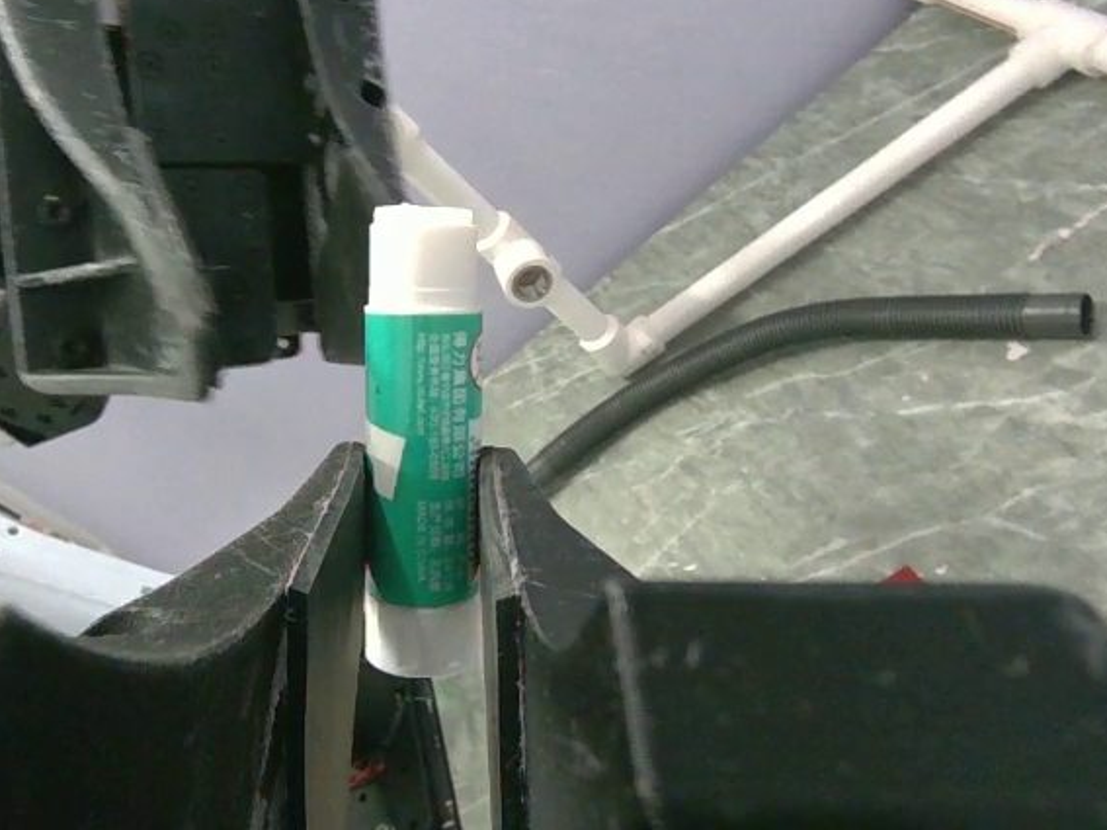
Between the black corrugated hose near (1016, 317) and the glue stick near (422, 616), the object deeper in the scene is the black corrugated hose.
In the real world, the longest dimension of the glue stick near (422, 616) is about 7.8 cm.
To fit around the glue stick near (422, 616), the fingers should spread 1.8 cm.
